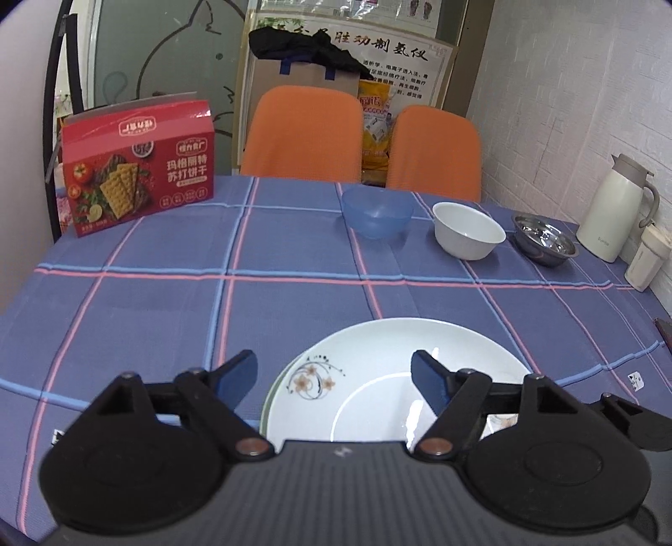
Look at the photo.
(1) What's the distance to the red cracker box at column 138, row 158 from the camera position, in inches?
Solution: 12.5 in
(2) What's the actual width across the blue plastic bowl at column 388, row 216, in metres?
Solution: 0.089 m
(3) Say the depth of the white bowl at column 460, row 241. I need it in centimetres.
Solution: 38.5 cm
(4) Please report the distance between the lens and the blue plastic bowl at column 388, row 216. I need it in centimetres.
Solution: 43.0 cm
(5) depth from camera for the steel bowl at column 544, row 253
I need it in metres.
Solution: 0.429 m
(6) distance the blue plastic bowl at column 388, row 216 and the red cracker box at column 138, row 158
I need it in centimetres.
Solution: 35.4 cm
